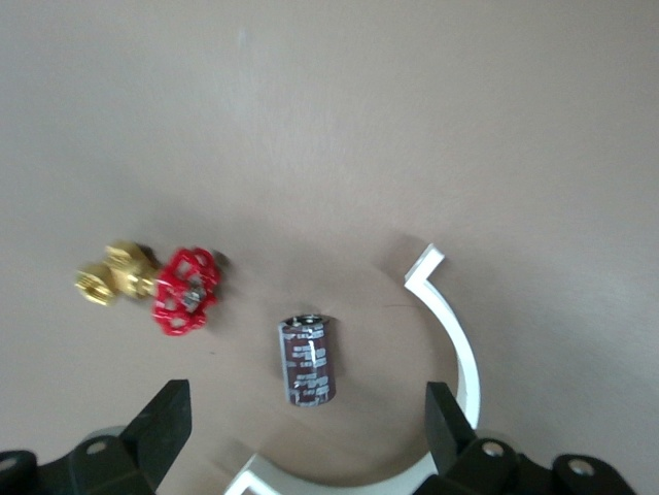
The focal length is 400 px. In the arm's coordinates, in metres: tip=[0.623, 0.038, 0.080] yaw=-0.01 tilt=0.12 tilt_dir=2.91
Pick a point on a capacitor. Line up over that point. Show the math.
Capacitor: pixel (307, 361)
Going straight down, the gripper lands at: (327, 355)
Offset right in the image ≈ -0.011 m
Offset up in the image ≈ -0.002 m
Image right, in the arm's axes = (cos(yaw), sin(yaw)) = (cos(-0.01), sin(-0.01)) = (1.000, -0.010)
Image up, in the arm's axes = (-sin(yaw), cos(yaw)) = (0.010, 1.000)
Move = offset right × image right + offset up × image up = -0.011 × (1.000, -0.010) + (-0.002) × (0.010, 1.000) = (-0.011, -0.002) m
New position = tip + move = (0.623, 0.038) + (-0.011, -0.002) = (0.612, 0.036) m
Length of the move = √((-0.011)² + (-0.002)²) = 0.011 m
Lined up to begin with (within 0.02 m)? 0.011 < 0.02, so yes
